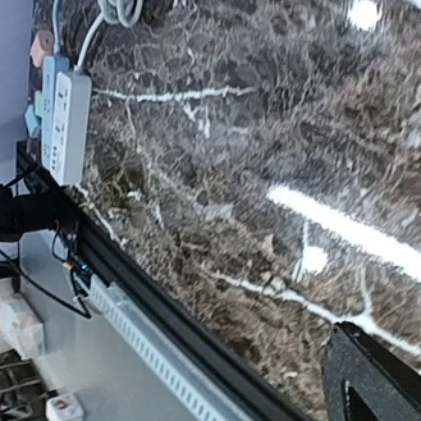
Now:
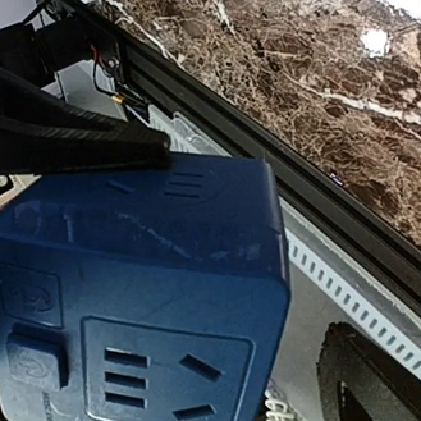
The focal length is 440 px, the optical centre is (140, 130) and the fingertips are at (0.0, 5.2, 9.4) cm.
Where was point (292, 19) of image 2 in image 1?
[200, 223]
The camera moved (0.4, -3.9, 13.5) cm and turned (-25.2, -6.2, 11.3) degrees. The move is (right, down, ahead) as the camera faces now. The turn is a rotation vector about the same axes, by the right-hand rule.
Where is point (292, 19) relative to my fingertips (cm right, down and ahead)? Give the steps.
In image 1: (200, 223)
Lens distortion: too large to triangulate
Depth ≈ 26.1 cm
Right of the camera ≈ 9.6 cm
Down from the camera ≈ -7.0 cm
Offset = (right, down, depth) - fingertips = (9.6, -7.0, 26.1) - (0.0, 5.2, 9.4) = (9.6, -12.2, 16.7) cm
Would closing now pinch that exact spot? no
